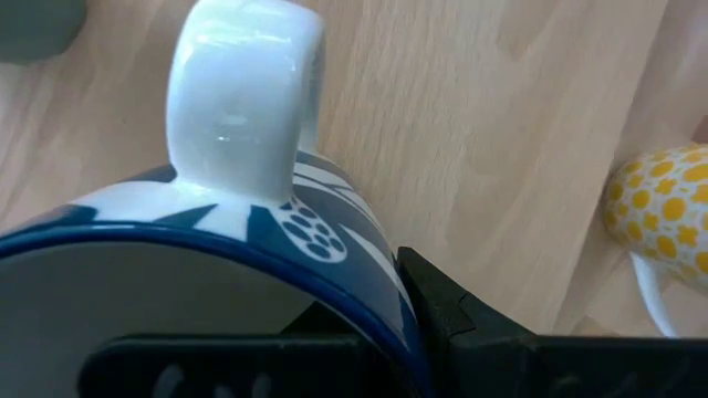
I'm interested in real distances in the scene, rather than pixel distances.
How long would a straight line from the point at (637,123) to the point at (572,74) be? About 9.1 cm
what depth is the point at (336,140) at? About 15.6 cm
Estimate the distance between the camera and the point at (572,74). About 15.8 cm
